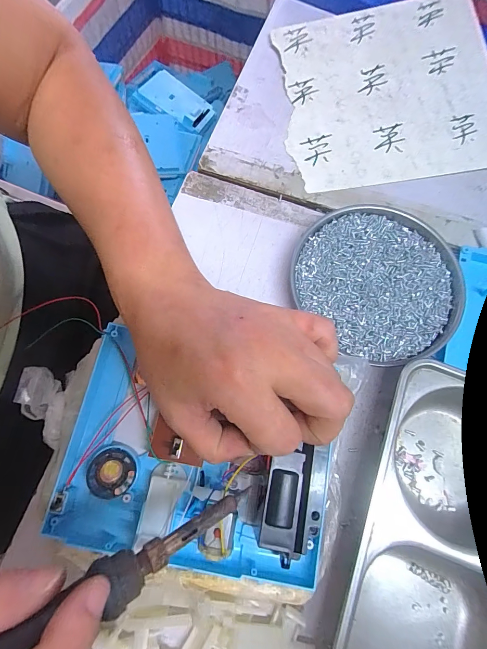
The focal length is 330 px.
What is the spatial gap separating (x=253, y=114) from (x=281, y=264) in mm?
169

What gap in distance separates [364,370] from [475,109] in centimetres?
29.6

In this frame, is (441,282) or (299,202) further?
(299,202)

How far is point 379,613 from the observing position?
0.217 metres

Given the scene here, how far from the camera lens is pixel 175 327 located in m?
0.170

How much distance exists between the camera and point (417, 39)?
0.343m

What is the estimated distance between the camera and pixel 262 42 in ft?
1.178

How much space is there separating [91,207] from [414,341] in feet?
0.828

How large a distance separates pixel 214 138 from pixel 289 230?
121mm

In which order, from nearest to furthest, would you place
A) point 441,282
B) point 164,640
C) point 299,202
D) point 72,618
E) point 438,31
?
point 72,618 < point 164,640 < point 441,282 < point 299,202 < point 438,31

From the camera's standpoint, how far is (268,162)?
0.313 m

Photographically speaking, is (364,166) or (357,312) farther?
(364,166)

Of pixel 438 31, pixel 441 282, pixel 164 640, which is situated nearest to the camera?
pixel 164 640

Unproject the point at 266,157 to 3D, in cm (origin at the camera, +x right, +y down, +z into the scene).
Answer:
(2.2, -16.2, 31.5)

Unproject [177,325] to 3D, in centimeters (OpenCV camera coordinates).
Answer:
(-3.5, 0.1, 17.0)

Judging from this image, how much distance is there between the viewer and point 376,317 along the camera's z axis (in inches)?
10.50

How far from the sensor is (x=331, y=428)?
0.516 feet

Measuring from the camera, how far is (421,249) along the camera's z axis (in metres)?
0.276

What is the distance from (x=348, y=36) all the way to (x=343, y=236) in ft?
0.805

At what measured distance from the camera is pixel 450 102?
326mm

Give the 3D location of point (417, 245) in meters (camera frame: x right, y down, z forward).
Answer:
(0.148, -0.067, 0.278)

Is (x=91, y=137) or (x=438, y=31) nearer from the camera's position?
(x=91, y=137)

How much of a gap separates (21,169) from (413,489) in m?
0.890
